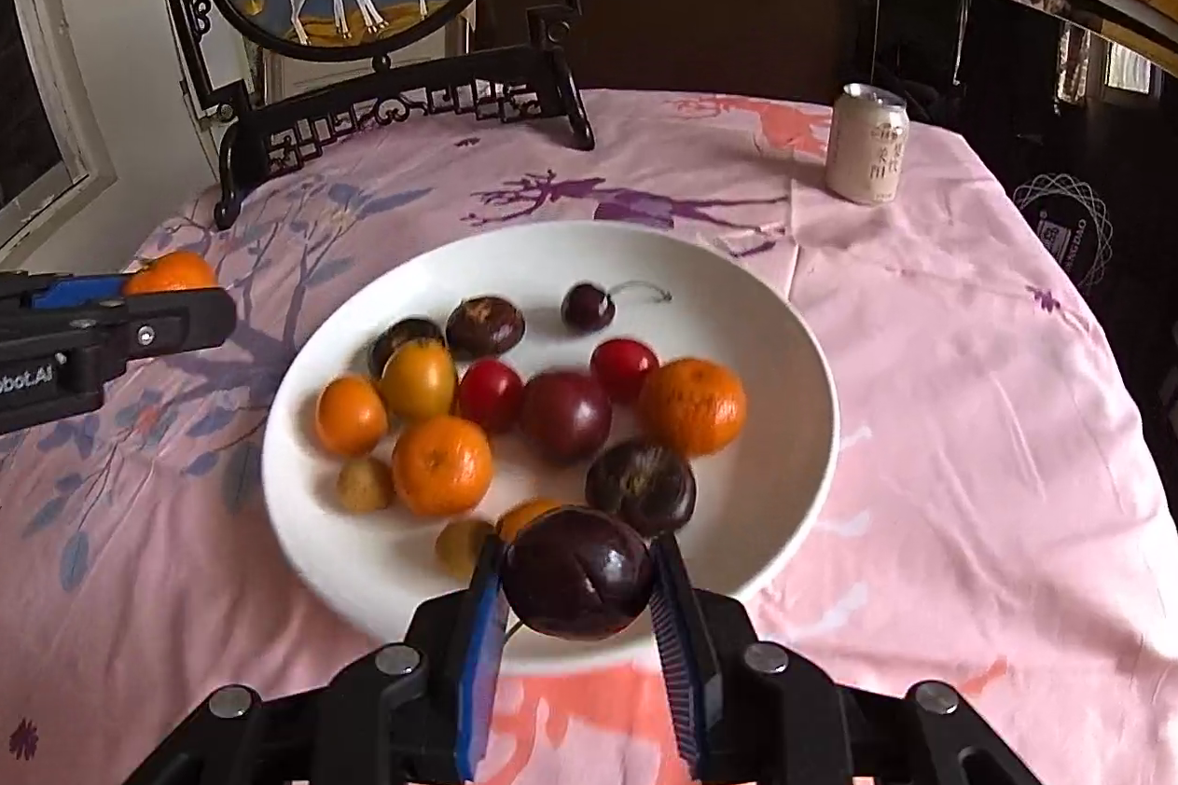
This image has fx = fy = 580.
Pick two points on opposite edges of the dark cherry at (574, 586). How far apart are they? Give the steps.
Physical size ~ 2.5 cm
Opposite edges: (562, 637), (594, 510)
Size in the image = sqrt((594 - 562)**2 + (637 - 510)**2) = 131 px
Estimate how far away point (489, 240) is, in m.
0.325
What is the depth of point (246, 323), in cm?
35.3
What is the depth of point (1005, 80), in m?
1.717
